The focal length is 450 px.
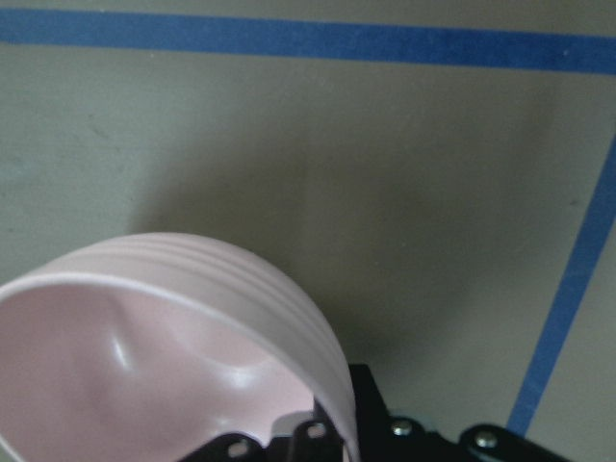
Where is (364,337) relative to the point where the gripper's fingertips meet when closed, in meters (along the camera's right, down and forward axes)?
(0.010, -0.016, 0.020)

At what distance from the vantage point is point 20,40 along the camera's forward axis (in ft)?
0.450

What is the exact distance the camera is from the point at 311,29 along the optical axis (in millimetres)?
129

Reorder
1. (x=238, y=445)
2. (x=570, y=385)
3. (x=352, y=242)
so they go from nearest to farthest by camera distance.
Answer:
1. (x=238, y=445)
2. (x=352, y=242)
3. (x=570, y=385)

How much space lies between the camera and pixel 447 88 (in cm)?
13.3

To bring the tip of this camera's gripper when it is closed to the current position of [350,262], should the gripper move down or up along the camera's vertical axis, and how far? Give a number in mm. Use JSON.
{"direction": "up", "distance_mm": 47}

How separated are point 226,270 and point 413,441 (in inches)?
2.50

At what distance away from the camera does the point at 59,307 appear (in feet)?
0.500

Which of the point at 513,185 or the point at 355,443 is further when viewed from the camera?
the point at 513,185

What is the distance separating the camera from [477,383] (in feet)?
0.613

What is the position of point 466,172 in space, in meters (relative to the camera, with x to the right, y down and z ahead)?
(0.051, -0.019, 0.145)

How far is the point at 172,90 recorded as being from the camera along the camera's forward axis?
0.461 feet

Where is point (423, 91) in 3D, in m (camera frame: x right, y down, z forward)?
(0.034, -0.042, 0.134)

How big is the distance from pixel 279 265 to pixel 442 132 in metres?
0.074

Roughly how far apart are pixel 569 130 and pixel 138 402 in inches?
7.27

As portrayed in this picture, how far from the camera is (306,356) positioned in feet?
0.384

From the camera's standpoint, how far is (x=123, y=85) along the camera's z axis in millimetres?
141

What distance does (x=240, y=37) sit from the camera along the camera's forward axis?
0.431 feet

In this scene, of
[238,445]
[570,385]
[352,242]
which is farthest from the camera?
[570,385]

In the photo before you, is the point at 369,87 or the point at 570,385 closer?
the point at 369,87

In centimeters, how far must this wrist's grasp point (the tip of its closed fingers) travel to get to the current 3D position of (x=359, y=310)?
3.1

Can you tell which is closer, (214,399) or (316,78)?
(316,78)

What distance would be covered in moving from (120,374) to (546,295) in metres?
0.167

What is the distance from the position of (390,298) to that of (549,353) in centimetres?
6.8

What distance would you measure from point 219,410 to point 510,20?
175 millimetres

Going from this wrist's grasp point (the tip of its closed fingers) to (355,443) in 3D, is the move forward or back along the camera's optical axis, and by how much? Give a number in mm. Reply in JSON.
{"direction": "back", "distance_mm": 47}

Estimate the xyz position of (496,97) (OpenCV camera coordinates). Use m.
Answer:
(0.056, -0.040, 0.133)
